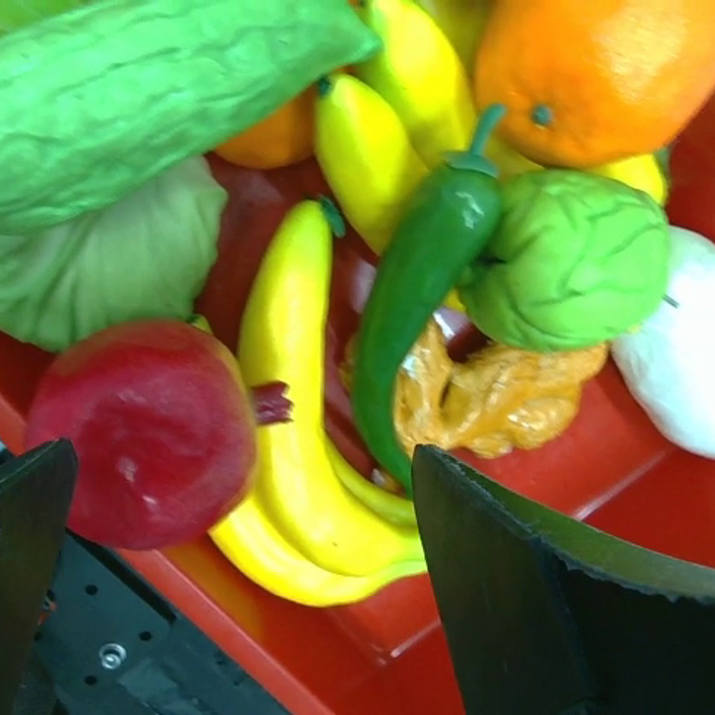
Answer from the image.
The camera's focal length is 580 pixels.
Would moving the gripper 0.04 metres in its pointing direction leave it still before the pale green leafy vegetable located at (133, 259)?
Yes

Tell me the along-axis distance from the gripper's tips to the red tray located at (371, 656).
Roughly 0.013 metres

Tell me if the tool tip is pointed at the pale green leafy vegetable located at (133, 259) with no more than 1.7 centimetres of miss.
No

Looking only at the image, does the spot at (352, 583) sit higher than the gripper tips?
No

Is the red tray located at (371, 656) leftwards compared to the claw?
No

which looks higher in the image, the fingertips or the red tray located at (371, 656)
The fingertips

